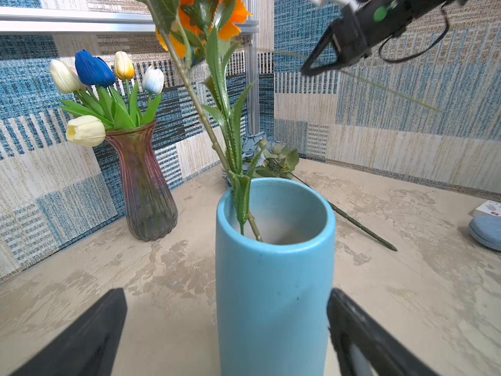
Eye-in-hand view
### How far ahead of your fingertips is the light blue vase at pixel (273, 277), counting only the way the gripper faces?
13 millimetres

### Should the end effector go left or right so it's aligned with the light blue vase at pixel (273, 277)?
Right

